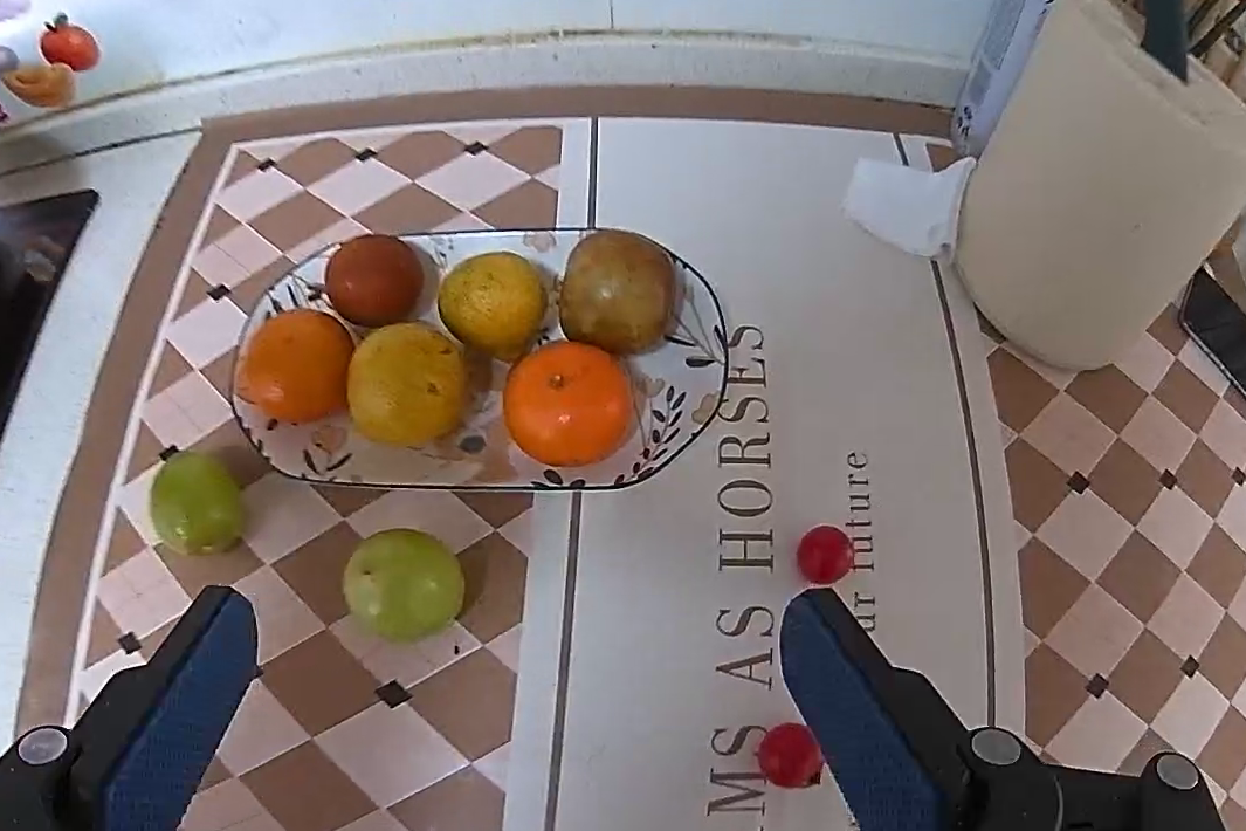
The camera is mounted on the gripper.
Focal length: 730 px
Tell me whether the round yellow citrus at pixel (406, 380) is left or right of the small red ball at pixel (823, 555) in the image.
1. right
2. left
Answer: 2. left
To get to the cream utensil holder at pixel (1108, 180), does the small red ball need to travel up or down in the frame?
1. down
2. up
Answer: 2. up
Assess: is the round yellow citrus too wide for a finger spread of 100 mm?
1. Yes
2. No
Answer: 2. No
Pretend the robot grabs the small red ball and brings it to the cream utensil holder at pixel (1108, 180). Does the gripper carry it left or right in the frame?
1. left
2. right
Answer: 2. right
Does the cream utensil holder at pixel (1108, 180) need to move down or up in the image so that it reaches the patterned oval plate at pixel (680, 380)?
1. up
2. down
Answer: 2. down
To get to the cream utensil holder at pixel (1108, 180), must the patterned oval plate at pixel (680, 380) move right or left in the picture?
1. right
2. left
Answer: 1. right
